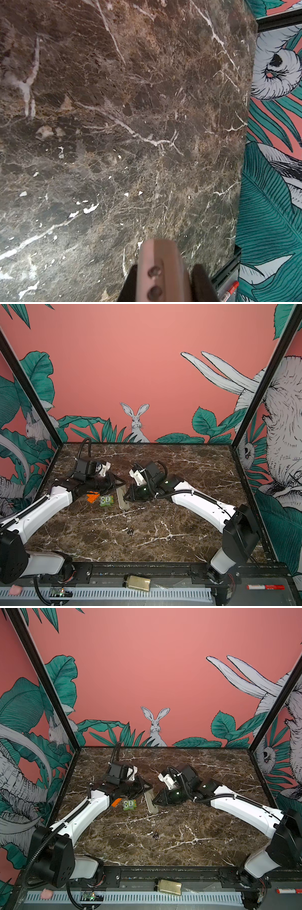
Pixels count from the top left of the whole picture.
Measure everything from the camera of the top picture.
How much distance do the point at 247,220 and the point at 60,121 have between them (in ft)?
2.32

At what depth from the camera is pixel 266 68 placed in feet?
2.31

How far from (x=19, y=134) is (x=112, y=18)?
16.9 centimetres

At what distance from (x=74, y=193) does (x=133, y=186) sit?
0.302 ft

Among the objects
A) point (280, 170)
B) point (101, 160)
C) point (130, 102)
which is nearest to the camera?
point (101, 160)

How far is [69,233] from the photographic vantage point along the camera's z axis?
25.6 centimetres

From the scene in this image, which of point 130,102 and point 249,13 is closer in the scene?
point 130,102

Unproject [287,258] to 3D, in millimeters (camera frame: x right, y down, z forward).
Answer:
(435, 317, 643)

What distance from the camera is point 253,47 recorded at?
646 mm

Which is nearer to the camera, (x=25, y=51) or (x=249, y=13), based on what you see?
(x=25, y=51)

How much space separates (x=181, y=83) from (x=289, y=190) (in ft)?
1.70

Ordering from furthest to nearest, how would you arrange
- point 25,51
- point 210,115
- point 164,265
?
1. point 210,115
2. point 25,51
3. point 164,265

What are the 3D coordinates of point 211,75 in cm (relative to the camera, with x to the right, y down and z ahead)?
(13.4, -15.5, 46.6)

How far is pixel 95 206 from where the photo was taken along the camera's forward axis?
0.28 meters

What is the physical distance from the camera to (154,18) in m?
0.32

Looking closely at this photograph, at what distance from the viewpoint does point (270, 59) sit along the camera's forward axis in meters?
0.70

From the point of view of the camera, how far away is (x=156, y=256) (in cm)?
8.3

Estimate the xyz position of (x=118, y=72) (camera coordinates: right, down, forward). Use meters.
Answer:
(-0.041, -0.095, 0.285)

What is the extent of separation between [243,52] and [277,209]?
471 millimetres

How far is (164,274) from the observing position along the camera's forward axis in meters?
0.08

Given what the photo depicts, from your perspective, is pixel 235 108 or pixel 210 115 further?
pixel 235 108

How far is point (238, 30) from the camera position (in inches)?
21.60

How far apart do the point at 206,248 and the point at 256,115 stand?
1.502 ft
